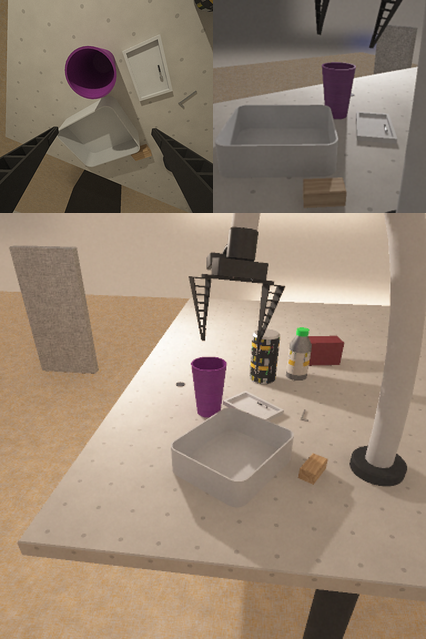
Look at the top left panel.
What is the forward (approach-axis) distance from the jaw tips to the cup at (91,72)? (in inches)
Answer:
5.5 inches or so.
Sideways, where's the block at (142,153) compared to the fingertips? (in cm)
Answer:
Estimate: 10.3 centimetres right.
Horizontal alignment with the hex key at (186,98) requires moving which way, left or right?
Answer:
Pretty sure it's right.
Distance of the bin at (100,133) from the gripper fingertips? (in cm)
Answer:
Approximately 23.1 centimetres.
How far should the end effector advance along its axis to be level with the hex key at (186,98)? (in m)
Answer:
About 0.147 metres, forward only.
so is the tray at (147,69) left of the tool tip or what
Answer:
nope
